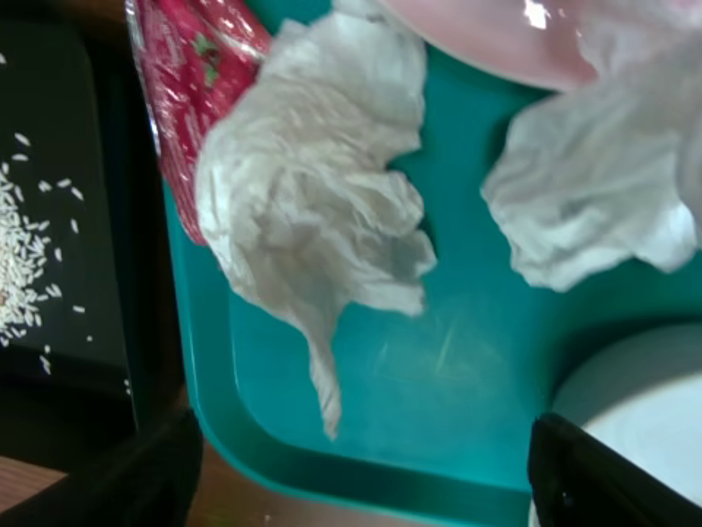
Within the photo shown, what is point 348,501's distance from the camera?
0.680 ft

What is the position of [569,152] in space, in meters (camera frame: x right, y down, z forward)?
(0.056, -0.028, 0.119)

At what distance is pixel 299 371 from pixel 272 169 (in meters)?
0.10

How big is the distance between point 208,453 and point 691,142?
0.781 ft

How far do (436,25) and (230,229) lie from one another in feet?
0.26

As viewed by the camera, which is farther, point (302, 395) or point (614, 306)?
point (302, 395)

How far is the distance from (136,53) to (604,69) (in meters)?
0.14

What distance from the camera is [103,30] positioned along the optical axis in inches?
6.87

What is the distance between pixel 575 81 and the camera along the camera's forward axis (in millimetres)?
125

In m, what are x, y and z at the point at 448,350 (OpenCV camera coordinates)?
(0.038, 0.034, 0.186)

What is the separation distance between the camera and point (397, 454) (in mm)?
211

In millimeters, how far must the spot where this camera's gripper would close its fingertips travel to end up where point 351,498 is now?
132

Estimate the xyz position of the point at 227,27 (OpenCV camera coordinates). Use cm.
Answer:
(-3.6, -6.9, 13.9)

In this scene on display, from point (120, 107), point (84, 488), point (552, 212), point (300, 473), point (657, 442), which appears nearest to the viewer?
point (84, 488)

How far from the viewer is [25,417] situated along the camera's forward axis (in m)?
0.23

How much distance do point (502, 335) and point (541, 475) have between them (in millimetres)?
88

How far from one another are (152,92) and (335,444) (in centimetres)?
16.1

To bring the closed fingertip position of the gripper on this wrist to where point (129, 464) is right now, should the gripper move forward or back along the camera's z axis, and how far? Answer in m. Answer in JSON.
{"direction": "back", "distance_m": 0.021}

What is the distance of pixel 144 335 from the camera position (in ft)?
0.61

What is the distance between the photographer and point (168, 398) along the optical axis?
0.717 feet

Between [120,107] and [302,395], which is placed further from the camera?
[302,395]

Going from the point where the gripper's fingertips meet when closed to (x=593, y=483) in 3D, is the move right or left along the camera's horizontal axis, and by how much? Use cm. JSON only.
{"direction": "right", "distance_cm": 3.6}

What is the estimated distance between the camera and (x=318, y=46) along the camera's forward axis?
13.7 cm

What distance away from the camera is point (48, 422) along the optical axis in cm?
23.2

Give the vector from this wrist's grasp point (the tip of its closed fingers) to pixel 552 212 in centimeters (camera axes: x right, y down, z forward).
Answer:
(5.1, -4.7, 2.9)

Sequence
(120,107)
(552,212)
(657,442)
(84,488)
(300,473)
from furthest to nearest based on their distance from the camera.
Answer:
1. (300,473)
2. (657,442)
3. (120,107)
4. (552,212)
5. (84,488)

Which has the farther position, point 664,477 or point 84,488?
point 664,477
